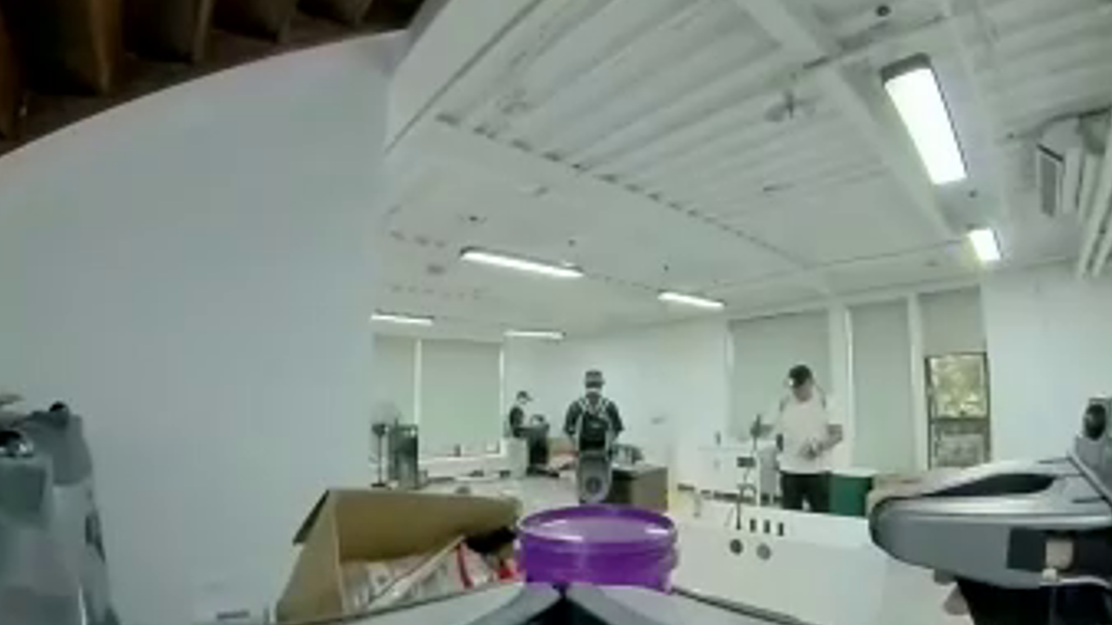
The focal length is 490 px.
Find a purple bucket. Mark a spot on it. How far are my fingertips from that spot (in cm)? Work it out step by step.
Where the fingertips would meet: pixel (584, 563), depth ≈ 11.0 cm
Purple bucket: pixel (570, 544), depth ≈ 42.2 cm
Ahead = object depth - fingertip depth = 42.2 - 11.0 = 31.2 cm
Right of the fingertips ≈ 1.0 cm
Down from the fingertips ≈ 13.2 cm
Total distance = √(ahead² + right² + down²) = √(31.2² + 1.0² + 13.2²) = 33.9 cm
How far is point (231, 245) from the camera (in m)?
1.306
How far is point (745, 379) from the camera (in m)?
5.402
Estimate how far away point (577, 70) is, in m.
2.098
